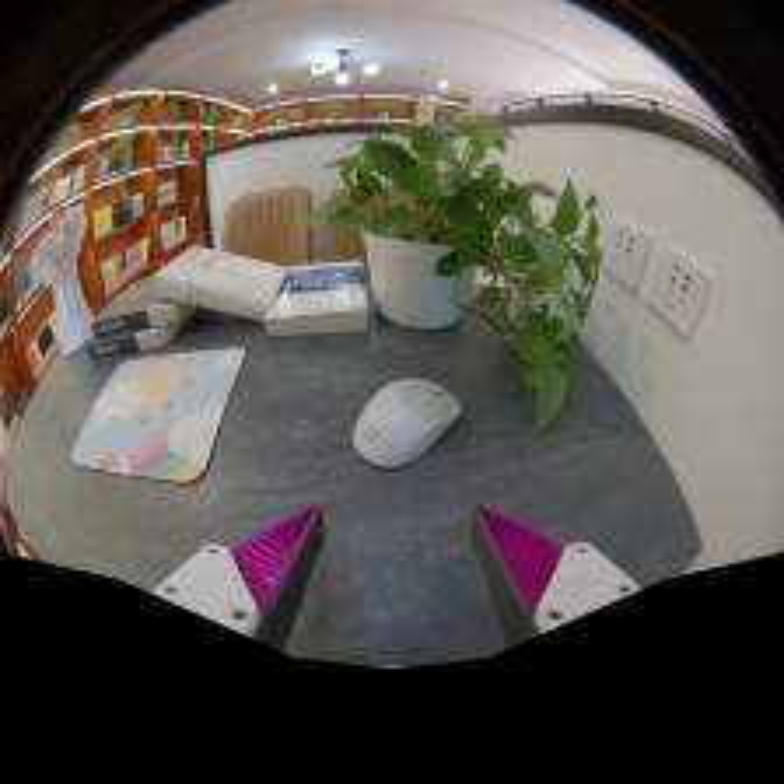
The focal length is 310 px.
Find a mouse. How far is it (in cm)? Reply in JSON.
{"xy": [404, 418], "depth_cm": 24.8}
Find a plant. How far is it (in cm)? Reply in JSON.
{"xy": [547, 313], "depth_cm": 31.3}
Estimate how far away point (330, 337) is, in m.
0.395
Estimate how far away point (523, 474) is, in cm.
25.1
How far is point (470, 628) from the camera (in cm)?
15.3
